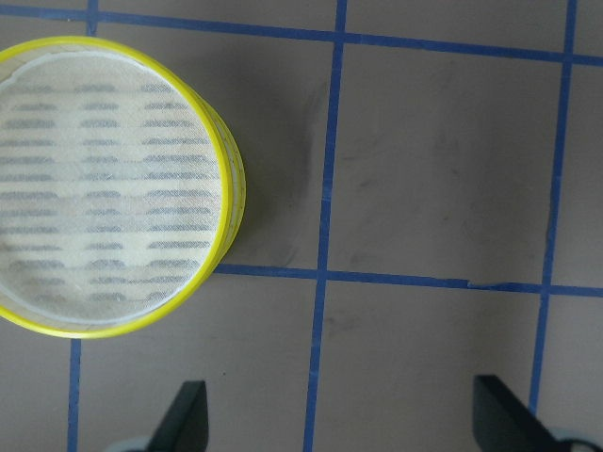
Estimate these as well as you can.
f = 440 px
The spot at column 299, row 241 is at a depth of 44.4 cm.
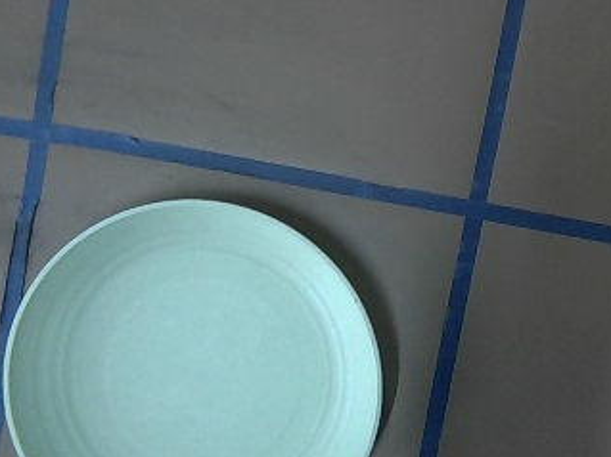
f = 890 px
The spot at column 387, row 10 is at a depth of 47.8 cm.
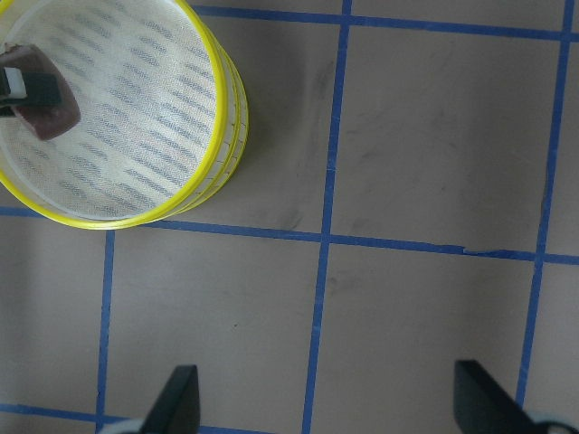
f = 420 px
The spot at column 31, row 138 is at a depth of 37.5 cm.
